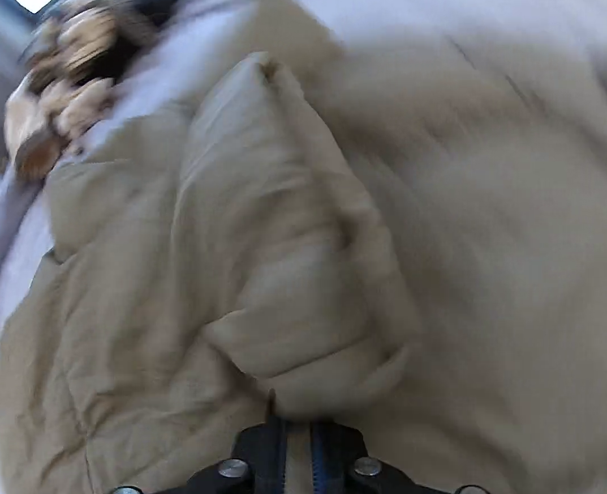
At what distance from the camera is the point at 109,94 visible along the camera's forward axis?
0.491m

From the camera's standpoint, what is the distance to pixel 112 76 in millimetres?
521

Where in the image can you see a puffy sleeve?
(304,242)

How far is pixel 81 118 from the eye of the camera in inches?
18.46

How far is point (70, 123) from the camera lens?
464mm

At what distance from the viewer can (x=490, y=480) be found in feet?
0.320

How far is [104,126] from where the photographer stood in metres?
0.445

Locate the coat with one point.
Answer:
(124, 311)
